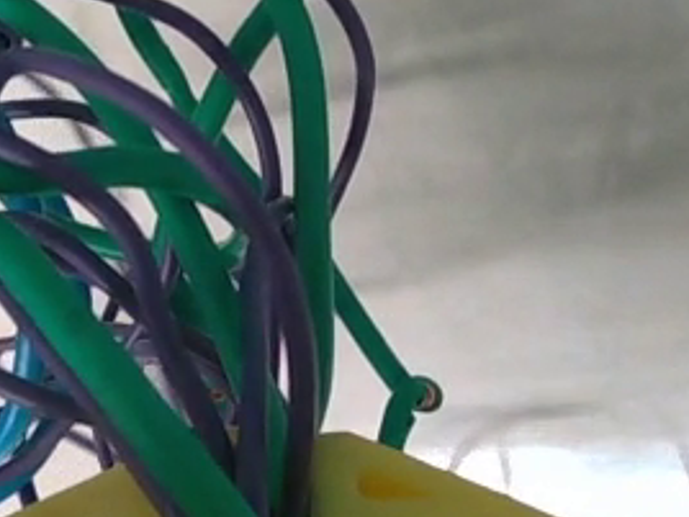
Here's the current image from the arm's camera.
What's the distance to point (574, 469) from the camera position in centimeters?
14.8 centimetres

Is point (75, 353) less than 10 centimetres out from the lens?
yep

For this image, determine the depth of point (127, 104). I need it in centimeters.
7.9 centimetres

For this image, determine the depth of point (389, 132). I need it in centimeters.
14.8 centimetres

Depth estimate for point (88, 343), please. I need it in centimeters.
6.2 centimetres

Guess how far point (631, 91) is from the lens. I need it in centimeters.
12.9 centimetres

